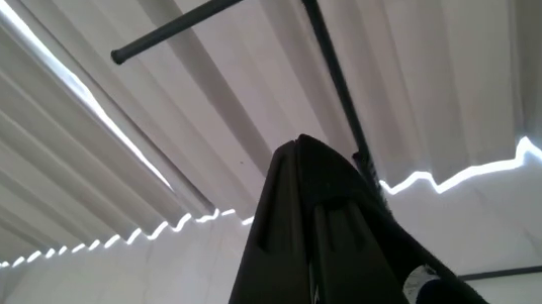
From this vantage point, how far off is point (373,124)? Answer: approx. 1.262 m
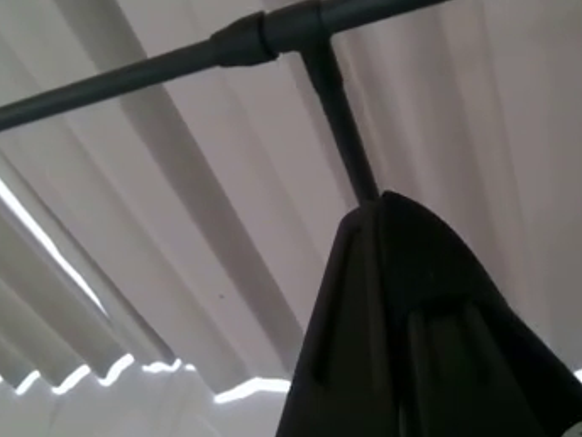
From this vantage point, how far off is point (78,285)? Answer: approx. 1.643 m
